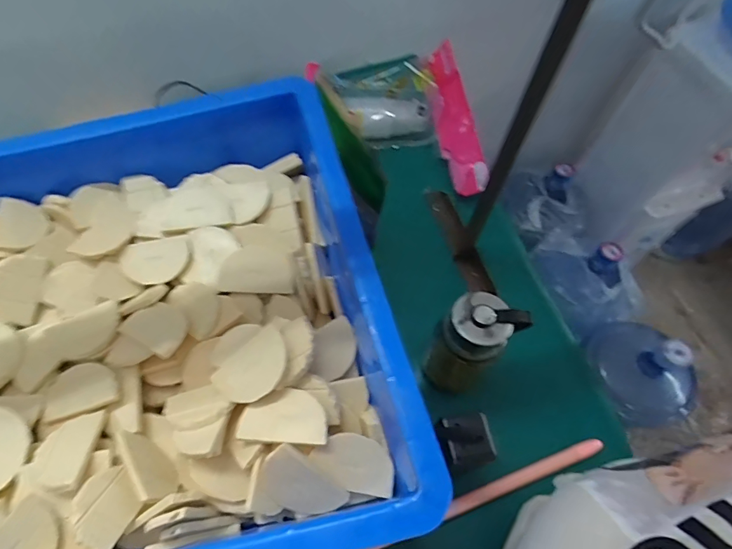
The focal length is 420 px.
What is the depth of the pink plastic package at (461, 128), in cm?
71.9
